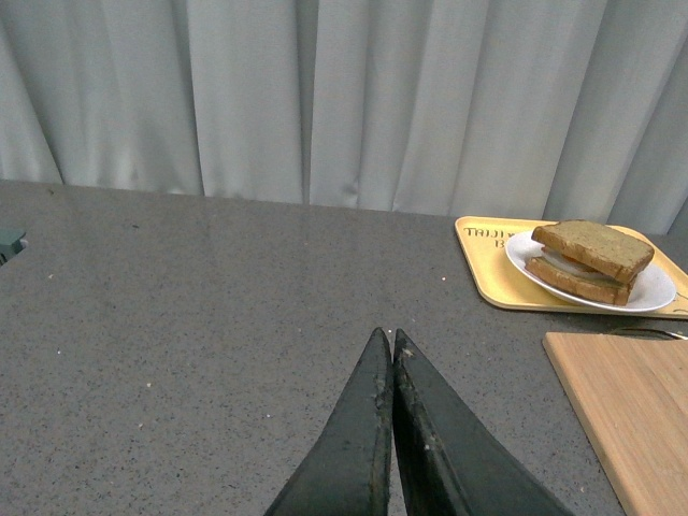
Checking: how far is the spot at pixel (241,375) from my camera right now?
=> 41.7 centimetres or so.
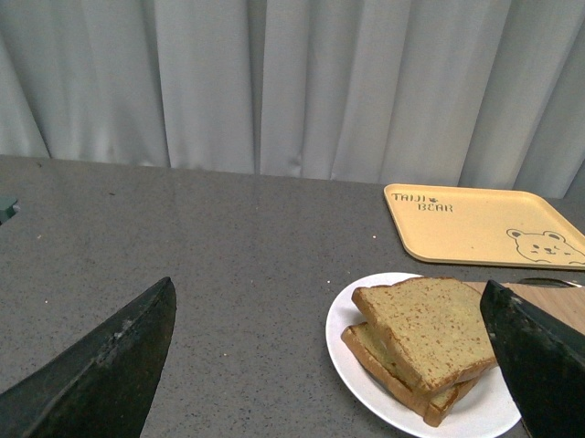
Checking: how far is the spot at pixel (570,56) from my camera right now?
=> 60.6 centimetres or so.
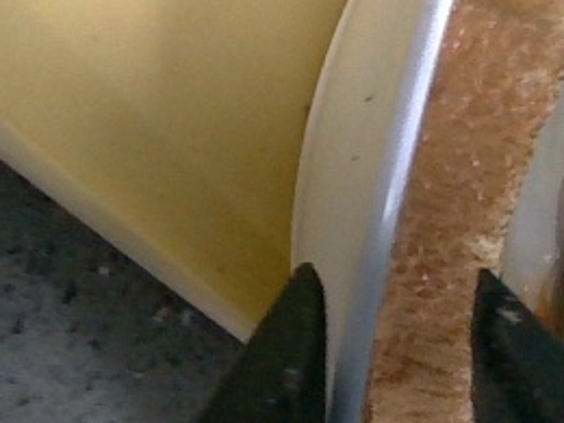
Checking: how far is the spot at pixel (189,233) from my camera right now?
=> 13.4 centimetres or so.
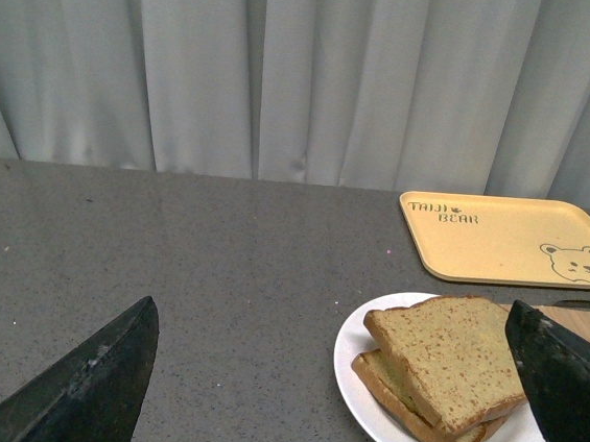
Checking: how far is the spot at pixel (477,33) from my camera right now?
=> 59.9 centimetres or so.
